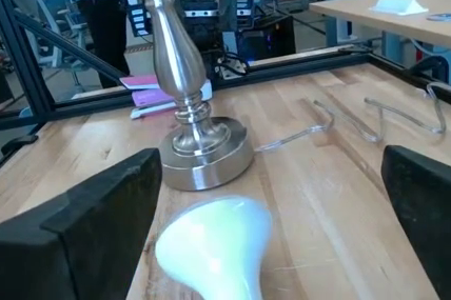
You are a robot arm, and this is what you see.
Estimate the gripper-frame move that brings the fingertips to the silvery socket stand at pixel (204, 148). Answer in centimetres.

Left: 5 cm, down: 13 cm and forward: 27 cm.

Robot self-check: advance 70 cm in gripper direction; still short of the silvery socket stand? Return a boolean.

False

